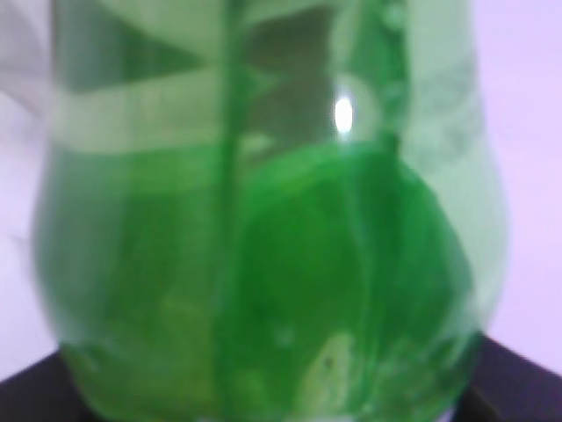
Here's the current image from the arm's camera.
Can you tell if the point at [478, 363] is more than 1.9 inches away from the camera?
[A] No [B] Yes
[B]
Is the point at [53, 372] more than 6 inches from where the picture was taken?
[A] Yes [B] No
[B]
Camera distance of the point at [77, 377]?
[A] 1.2 inches [B] 2.6 inches [C] 5.5 inches
[B]
At what distance from the camera does the point at [61, 393] appear?
[A] 3.8 inches [B] 2.4 inches
[B]
